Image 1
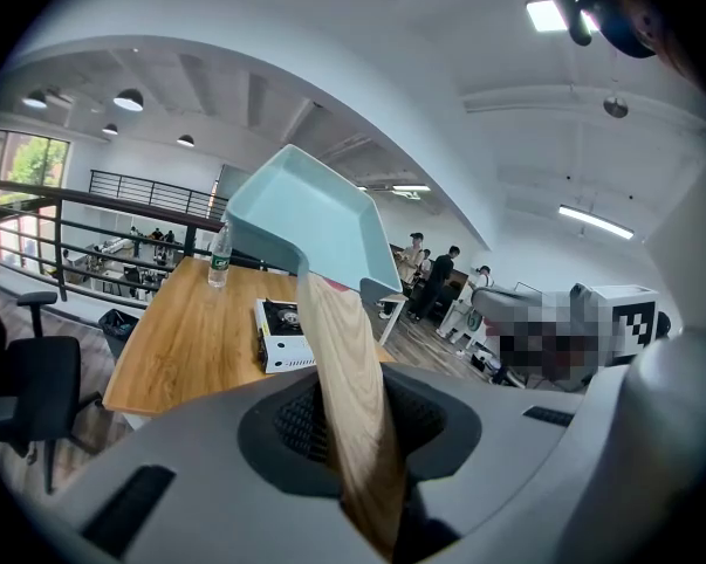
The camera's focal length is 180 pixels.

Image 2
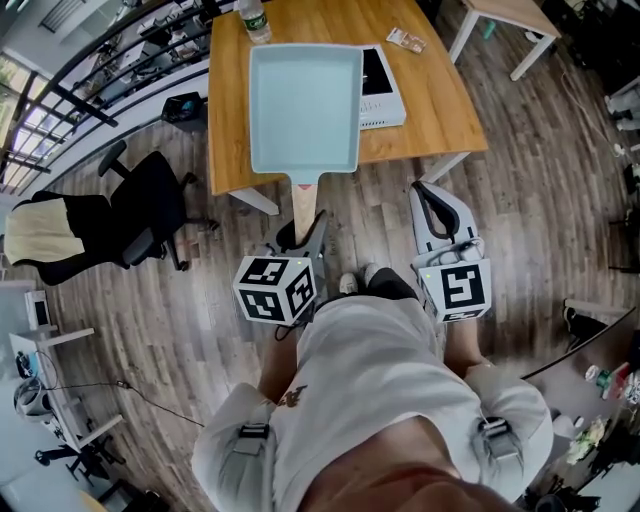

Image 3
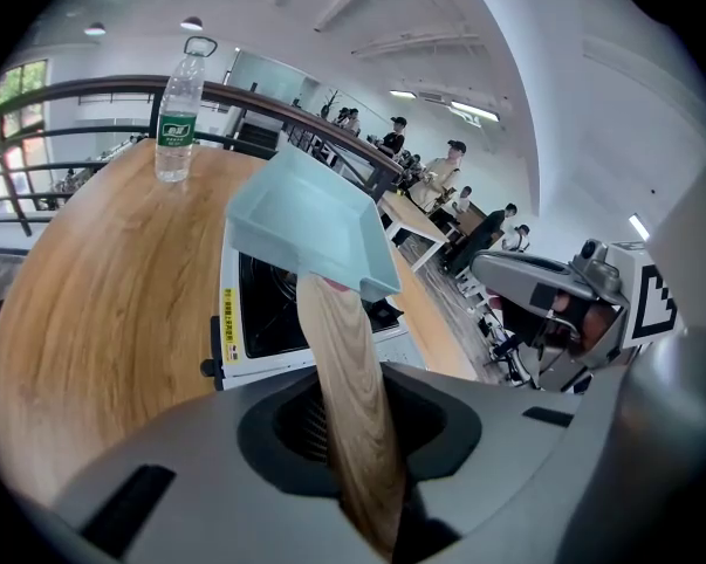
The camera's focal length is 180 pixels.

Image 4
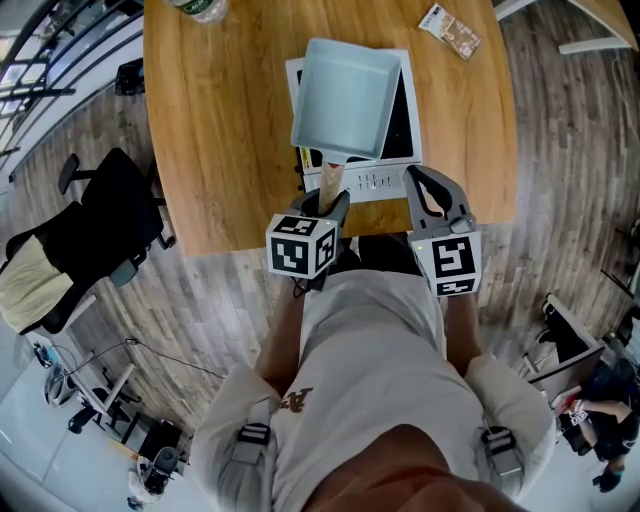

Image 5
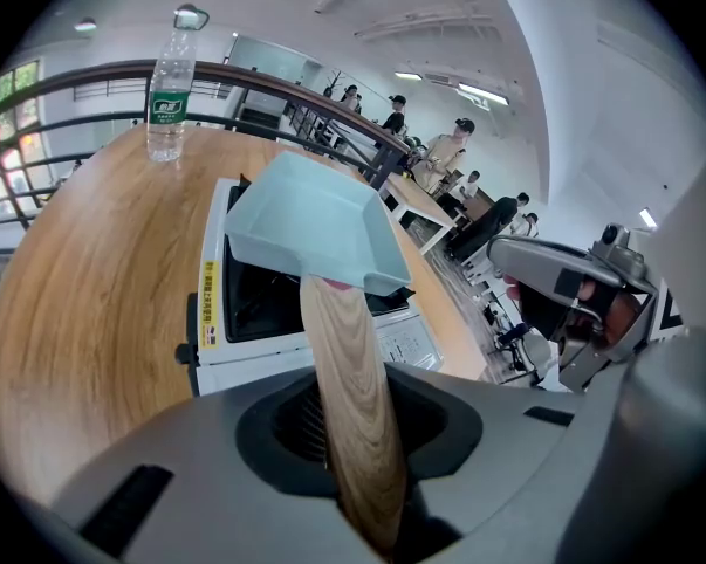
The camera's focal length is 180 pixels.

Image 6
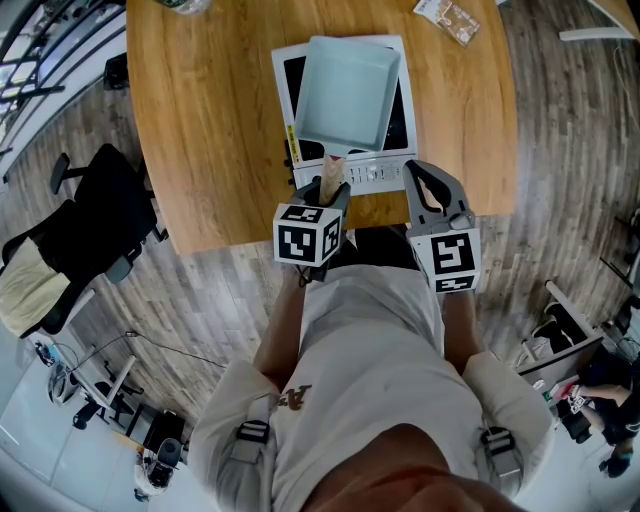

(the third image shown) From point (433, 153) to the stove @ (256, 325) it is 5551 millimeters.
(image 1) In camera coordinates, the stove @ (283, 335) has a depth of 541 millimeters.
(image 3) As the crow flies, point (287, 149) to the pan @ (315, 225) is 108 millimeters.
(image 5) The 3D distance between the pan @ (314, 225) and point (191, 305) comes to 139 millimeters.
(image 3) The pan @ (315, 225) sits 187 millimeters from the camera.
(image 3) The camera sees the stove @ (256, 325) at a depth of 158 millimeters.
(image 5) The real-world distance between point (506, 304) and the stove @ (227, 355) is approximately 4233 millimeters.
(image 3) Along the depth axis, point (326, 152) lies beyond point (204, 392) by 2213 millimeters.
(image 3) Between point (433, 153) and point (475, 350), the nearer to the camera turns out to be point (475, 350).
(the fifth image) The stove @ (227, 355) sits 105 millimeters from the camera.
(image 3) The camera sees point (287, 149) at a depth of 178 millimeters.
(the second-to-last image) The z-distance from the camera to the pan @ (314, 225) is 184 millimeters.
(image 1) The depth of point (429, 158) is 1547 millimeters.
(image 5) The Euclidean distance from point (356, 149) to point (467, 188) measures 3029 millimeters.
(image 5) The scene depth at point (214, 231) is 153 millimeters.
